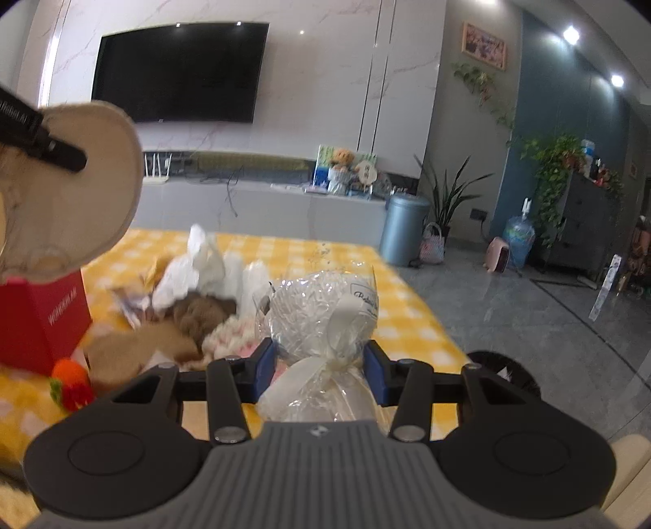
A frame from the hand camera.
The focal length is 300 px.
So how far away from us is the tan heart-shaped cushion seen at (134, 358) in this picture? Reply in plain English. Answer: Roughly 0.24 metres.
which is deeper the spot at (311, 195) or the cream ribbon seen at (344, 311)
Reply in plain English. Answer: The spot at (311, 195) is the farther one.
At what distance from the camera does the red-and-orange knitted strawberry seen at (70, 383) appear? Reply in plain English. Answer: Looks like 0.19 metres.
